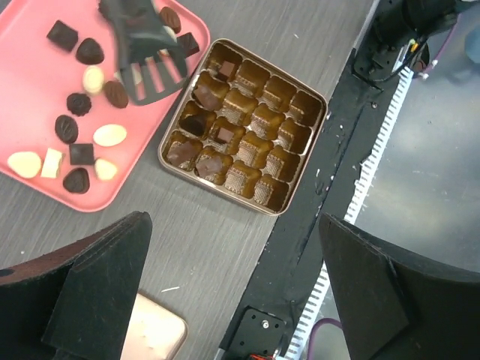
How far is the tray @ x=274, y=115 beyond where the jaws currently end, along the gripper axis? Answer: I'd say 10.1 inches.
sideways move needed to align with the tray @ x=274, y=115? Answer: Looks like 2.1 inches to the right.
